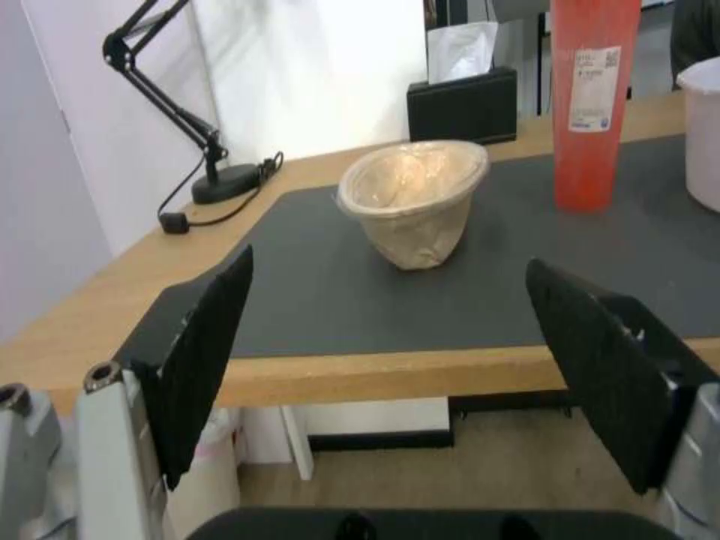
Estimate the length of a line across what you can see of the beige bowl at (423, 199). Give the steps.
Real size ≈ 13.6 cm
Opposite edges: (348, 169), (466, 217)
Size in pixels = √((466 - 348)² + (217 - 169)²) = 127 px
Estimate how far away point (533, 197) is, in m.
0.456
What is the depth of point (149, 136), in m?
0.918
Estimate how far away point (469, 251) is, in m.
0.382
